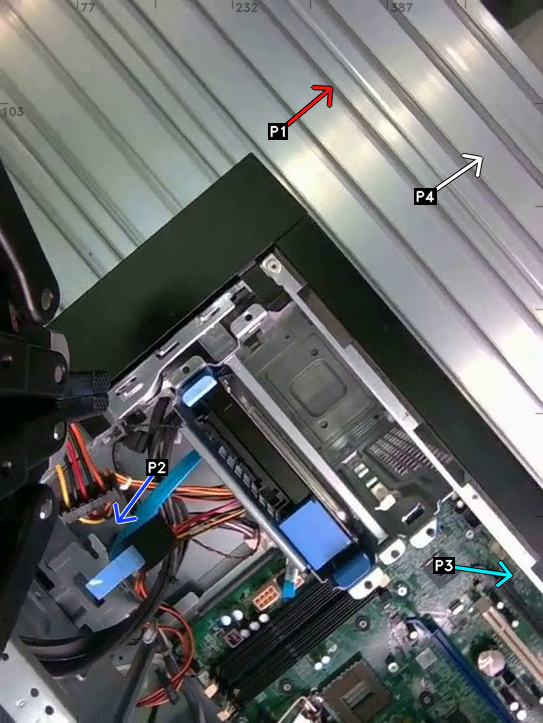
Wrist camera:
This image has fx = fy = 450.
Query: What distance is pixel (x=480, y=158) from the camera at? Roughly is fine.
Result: 353 mm.
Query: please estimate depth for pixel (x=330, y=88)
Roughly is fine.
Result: 357 mm.
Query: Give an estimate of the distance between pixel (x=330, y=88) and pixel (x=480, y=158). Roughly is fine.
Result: 132 mm.
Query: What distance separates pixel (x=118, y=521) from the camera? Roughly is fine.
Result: 351 mm.
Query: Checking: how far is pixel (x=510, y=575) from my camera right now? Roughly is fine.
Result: 334 mm.
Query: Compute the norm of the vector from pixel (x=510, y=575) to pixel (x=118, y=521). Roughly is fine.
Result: 304 mm.
